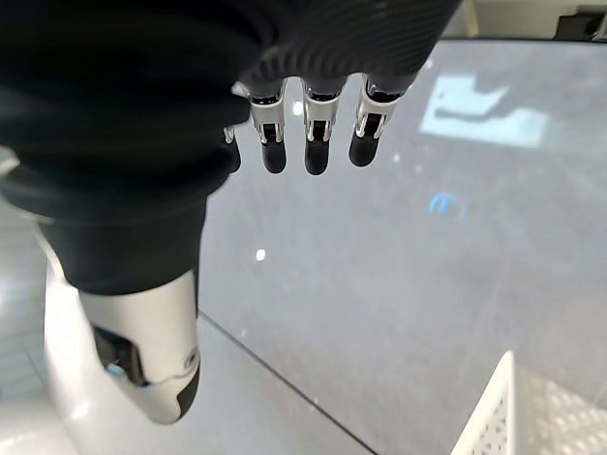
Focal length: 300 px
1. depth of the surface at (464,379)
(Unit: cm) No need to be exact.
42
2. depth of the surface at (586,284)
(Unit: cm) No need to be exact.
35
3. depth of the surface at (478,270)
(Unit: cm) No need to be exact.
42
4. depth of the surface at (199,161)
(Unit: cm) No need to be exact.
6
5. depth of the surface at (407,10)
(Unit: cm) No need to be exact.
7
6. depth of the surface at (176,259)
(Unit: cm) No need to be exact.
7
